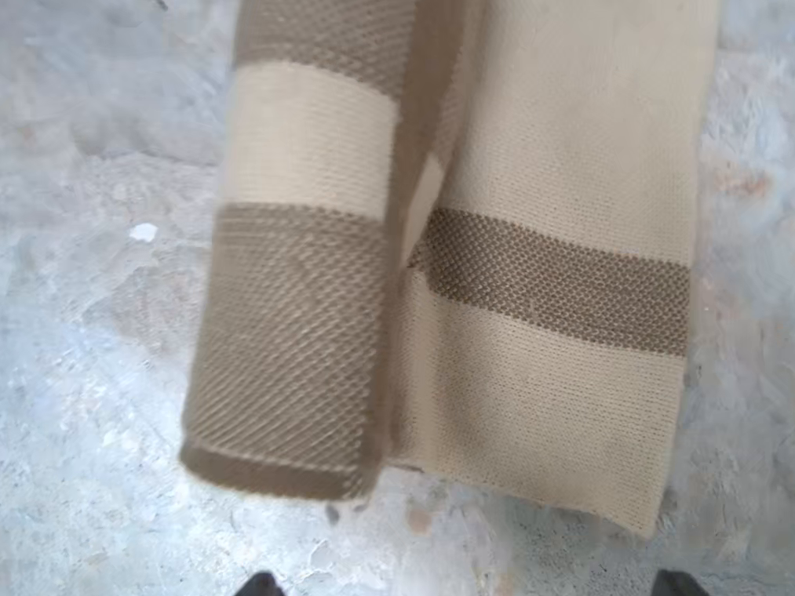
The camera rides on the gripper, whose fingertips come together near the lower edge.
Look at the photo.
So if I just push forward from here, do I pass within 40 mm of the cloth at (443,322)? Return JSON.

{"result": true}

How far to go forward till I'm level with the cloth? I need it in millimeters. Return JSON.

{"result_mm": 109}

